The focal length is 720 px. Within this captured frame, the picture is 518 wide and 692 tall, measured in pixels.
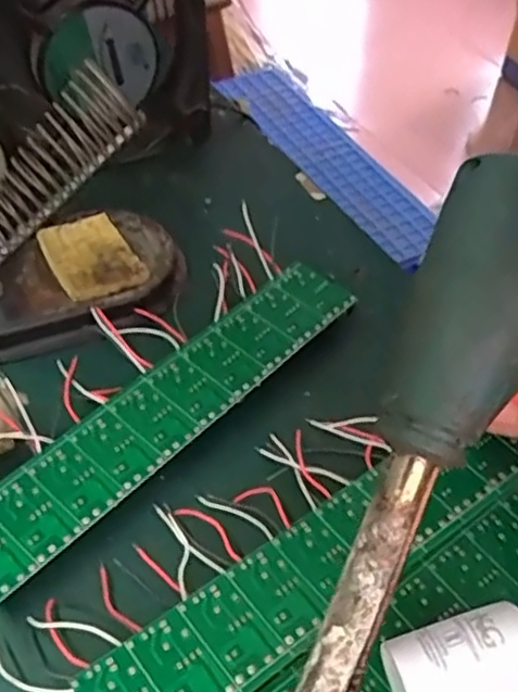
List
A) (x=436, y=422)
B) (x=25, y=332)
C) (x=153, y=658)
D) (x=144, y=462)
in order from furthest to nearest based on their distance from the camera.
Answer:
(x=25, y=332)
(x=144, y=462)
(x=153, y=658)
(x=436, y=422)

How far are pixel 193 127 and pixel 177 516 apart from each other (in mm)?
255

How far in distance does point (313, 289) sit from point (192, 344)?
6.7cm

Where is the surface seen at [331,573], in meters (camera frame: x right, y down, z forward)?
(0.025, 0.079, 0.246)

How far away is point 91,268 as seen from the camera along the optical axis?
0.347 meters

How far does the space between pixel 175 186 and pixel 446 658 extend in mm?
304

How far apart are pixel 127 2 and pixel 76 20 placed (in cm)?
3.8

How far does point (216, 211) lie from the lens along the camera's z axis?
40.7cm

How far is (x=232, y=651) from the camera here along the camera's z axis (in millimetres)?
226

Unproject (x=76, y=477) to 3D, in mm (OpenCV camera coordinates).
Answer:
(-70, 51, 275)

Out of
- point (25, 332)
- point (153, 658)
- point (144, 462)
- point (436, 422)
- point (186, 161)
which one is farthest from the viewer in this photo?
point (186, 161)

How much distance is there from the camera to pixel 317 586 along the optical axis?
24.3 centimetres

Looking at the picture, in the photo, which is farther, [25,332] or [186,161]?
[186,161]

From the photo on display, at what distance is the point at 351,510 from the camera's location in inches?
10.40

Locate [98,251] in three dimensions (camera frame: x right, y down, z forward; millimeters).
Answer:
(-78, -45, 357)

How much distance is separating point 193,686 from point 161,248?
214 millimetres

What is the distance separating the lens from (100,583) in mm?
256

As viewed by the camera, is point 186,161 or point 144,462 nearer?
point 144,462

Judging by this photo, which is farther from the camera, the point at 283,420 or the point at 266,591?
the point at 283,420

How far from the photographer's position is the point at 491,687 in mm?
201

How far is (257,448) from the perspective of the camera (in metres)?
0.294

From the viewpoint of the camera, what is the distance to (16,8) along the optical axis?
0.346 meters

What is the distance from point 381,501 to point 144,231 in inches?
8.84
